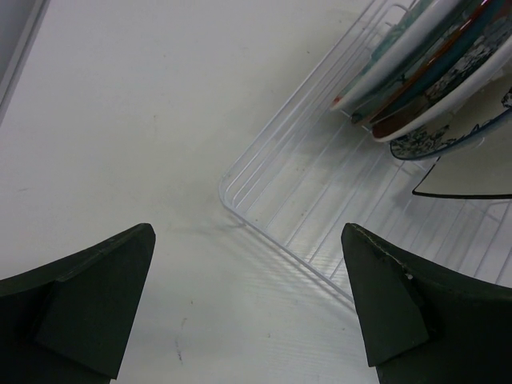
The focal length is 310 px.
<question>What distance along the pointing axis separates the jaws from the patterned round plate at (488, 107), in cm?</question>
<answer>About 13.9 centimeters.</answer>
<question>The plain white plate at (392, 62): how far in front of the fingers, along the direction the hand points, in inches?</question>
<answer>Roughly 7.1 inches.</answer>
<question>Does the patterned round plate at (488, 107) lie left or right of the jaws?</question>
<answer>Confirmed: right.</answer>
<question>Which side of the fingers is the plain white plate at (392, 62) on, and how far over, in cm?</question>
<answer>My estimate is 12.4 centimeters right.</answer>
